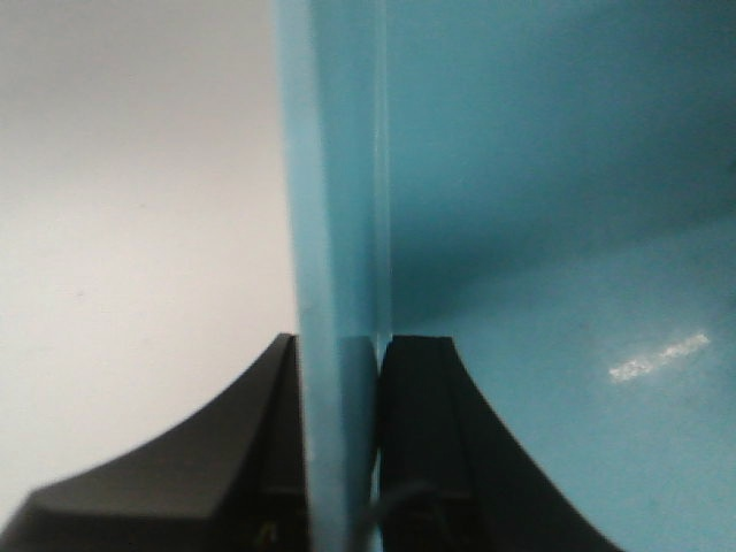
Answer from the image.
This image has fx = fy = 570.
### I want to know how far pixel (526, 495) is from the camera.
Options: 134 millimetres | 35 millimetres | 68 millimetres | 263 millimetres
68 millimetres

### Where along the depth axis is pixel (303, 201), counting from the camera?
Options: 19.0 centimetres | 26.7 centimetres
19.0 centimetres

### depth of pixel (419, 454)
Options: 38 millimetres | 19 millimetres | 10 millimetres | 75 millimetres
75 millimetres

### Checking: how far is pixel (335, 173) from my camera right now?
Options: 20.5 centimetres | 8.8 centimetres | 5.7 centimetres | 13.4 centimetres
13.4 centimetres

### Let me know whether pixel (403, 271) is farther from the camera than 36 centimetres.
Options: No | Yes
No

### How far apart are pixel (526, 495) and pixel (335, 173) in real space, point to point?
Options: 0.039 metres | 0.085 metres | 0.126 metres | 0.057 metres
0.085 metres

